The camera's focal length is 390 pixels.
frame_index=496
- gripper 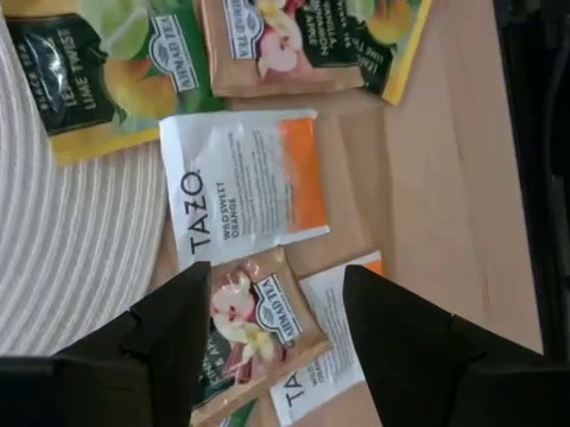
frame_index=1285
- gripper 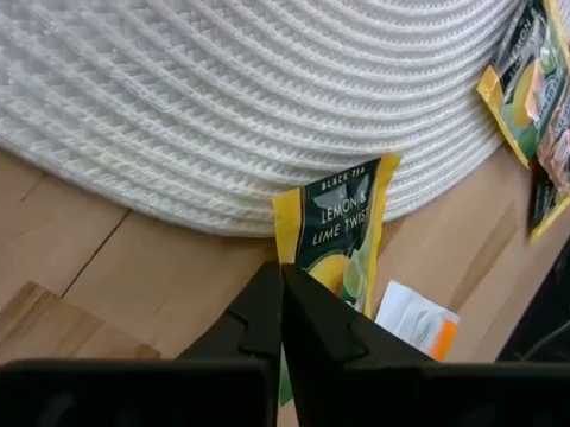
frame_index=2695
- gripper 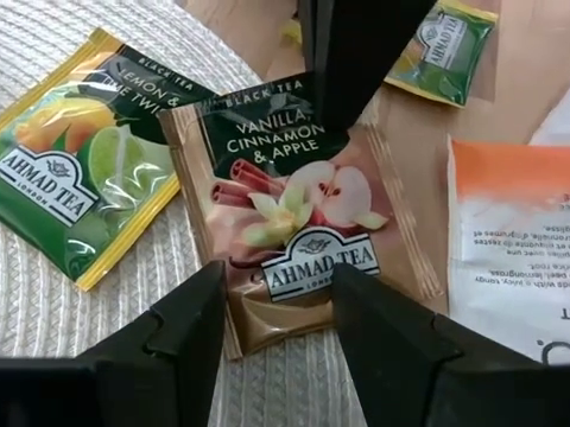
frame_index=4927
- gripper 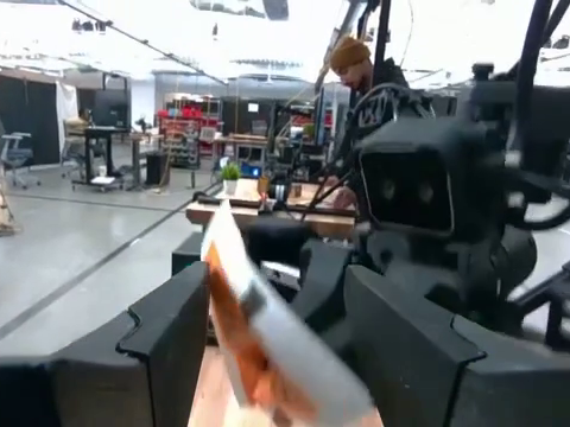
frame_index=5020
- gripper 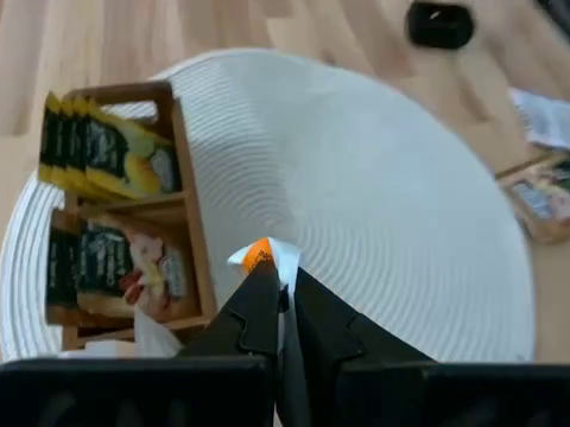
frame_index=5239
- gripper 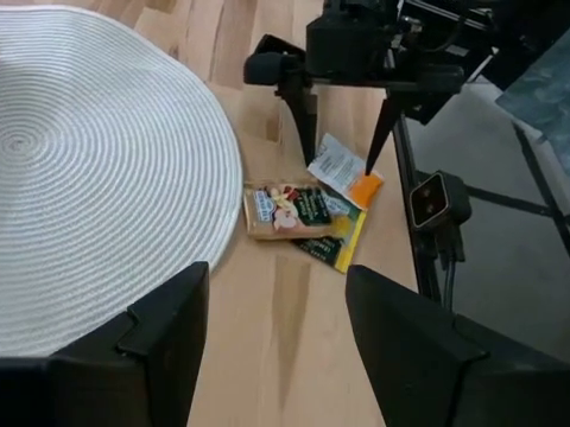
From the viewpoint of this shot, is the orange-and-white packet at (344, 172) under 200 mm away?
No
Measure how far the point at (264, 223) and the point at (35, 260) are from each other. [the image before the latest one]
Roughly 161 mm
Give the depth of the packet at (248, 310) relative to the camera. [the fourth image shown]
Roughly 94 mm
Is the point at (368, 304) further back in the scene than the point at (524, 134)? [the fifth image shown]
No
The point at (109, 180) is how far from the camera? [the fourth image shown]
Roughly 5129 mm
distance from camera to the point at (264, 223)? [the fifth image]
Roughly 285 mm
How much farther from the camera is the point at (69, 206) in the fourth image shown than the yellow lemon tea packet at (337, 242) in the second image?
4458 mm
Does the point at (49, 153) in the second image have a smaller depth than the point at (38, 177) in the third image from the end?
Yes
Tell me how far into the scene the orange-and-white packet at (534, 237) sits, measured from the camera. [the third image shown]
Roughly 121 mm
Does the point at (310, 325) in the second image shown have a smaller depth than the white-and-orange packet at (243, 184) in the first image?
Yes
